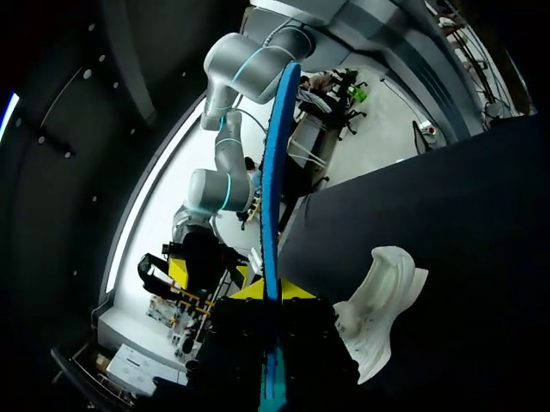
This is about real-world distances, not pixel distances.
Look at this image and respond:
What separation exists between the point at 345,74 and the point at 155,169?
158.18 inches

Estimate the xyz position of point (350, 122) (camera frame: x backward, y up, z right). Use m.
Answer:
(-2.773, 1.582, 1.375)

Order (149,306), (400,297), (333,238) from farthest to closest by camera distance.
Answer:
1. (149,306)
2. (333,238)
3. (400,297)

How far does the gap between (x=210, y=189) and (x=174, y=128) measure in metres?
2.96

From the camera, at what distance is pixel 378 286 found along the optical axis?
24.8 cm

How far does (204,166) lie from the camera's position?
3008mm

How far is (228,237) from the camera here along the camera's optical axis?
2.99 metres

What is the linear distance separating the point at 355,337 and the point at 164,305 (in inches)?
138.84

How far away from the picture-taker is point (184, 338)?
2244 mm

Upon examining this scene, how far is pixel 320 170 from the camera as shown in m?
3.05

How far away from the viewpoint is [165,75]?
6.864ft

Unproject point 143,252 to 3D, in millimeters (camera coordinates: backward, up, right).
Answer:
(-2551, -747, -2284)

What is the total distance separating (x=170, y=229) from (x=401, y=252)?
3187 mm

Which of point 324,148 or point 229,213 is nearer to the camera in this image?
point 229,213

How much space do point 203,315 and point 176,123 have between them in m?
3.21

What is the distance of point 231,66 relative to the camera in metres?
0.27

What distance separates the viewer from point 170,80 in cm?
229.8

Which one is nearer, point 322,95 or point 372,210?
point 372,210

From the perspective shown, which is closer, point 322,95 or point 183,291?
point 183,291

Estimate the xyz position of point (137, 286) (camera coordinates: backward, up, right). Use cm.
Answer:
(-242.9, -139.7, -251.1)

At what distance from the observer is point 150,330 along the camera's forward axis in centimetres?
236.2

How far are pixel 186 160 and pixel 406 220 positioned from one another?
335.5 centimetres

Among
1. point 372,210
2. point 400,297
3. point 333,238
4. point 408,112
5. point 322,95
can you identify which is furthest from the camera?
point 322,95
